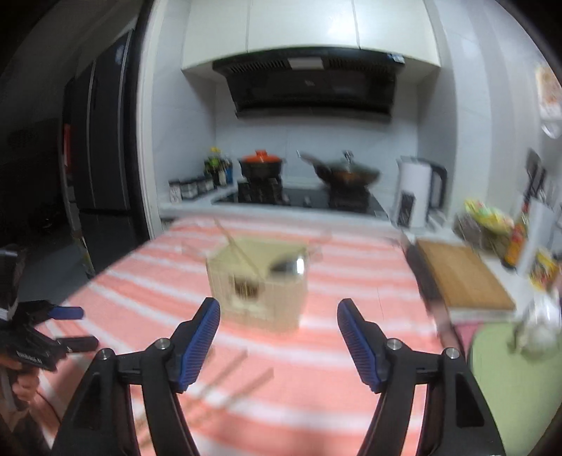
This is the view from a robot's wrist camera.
Of the spot at pixel [220, 275] and the spot at pixel [310, 139], the shallower in depth is the spot at pixel [220, 275].
The spot at pixel [128, 228] sits 94.1cm from the camera.
The camera's distance to the spot at pixel [194, 308] comes out to 40.6cm.
The spot at pixel [364, 156] sits 110.0cm from the camera.
From where the picture was taken, the spot at pixel [374, 146] is about 106.0cm away.
